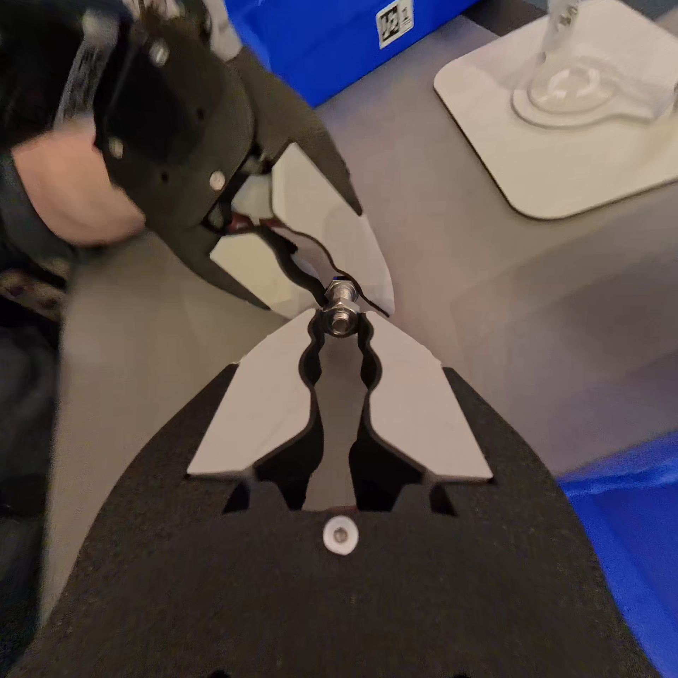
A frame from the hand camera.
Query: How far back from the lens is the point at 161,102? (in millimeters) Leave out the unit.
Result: 111
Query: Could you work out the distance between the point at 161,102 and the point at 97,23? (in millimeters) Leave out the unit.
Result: 30
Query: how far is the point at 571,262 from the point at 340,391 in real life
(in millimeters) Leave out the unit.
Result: 185
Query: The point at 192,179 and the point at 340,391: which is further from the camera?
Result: point at 340,391
